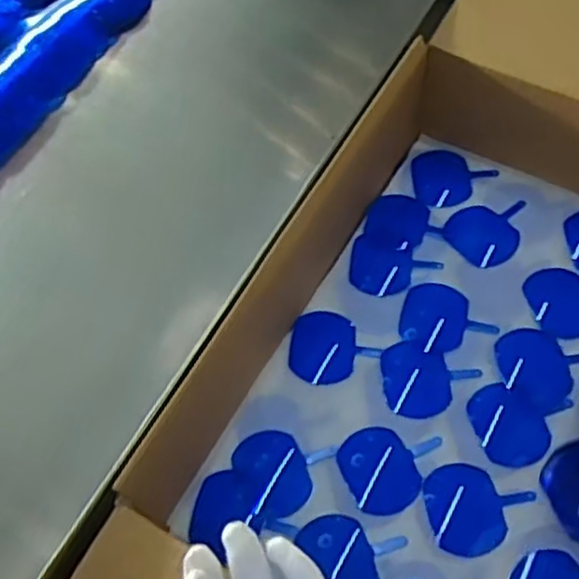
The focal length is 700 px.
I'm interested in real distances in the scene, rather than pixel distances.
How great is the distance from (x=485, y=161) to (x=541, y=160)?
0.05 m

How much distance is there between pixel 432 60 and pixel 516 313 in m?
0.20

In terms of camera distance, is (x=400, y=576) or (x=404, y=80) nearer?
(x=400, y=576)

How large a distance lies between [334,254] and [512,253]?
0.14 meters

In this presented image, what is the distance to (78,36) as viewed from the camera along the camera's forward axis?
1.749ft

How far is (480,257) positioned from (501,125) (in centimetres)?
10.7

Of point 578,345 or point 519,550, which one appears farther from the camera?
point 578,345

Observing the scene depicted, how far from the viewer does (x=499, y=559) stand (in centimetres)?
45.2

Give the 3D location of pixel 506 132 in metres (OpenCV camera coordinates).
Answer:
(0.175, -0.127, 0.563)

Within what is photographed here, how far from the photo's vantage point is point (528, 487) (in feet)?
1.56

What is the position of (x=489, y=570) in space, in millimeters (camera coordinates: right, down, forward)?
(127, 178, 449)

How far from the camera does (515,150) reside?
0.57 m

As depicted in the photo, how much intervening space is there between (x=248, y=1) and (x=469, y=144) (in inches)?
8.55

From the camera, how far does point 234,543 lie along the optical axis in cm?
32.2

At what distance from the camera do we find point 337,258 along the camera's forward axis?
1.873 ft

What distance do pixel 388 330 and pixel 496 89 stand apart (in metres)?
0.20

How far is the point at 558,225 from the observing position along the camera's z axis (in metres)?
0.57

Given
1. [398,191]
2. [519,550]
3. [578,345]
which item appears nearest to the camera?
[519,550]

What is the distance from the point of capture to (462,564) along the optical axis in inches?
17.88

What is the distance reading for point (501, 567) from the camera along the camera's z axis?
449mm

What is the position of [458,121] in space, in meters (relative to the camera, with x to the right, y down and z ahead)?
(0.140, -0.138, 0.578)

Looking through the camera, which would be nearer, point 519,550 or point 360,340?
point 519,550

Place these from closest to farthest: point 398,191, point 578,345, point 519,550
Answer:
1. point 519,550
2. point 578,345
3. point 398,191
